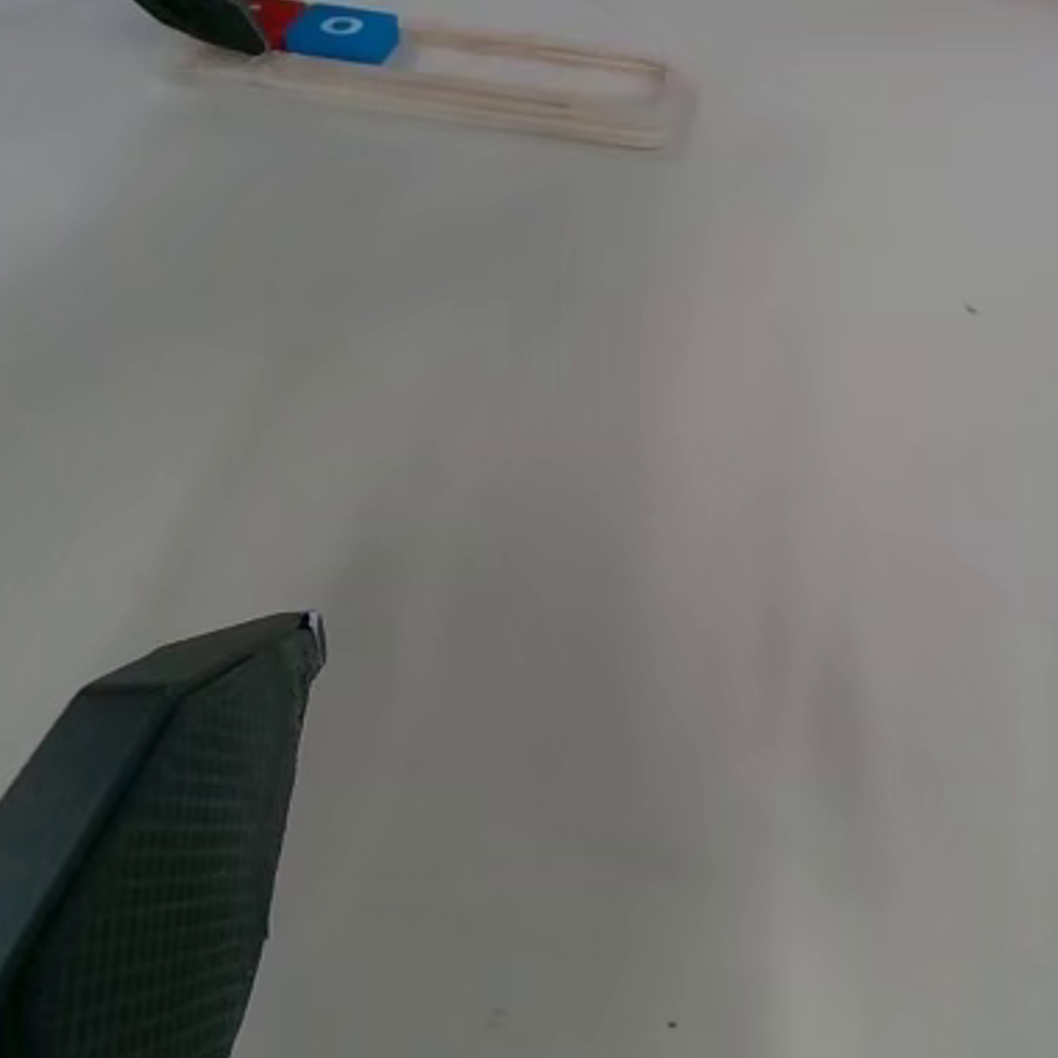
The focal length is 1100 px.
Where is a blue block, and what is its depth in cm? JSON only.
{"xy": [335, 32], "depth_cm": 36.5}
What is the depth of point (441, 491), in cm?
24.2
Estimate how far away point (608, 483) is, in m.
0.25
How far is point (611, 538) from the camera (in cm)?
23.8
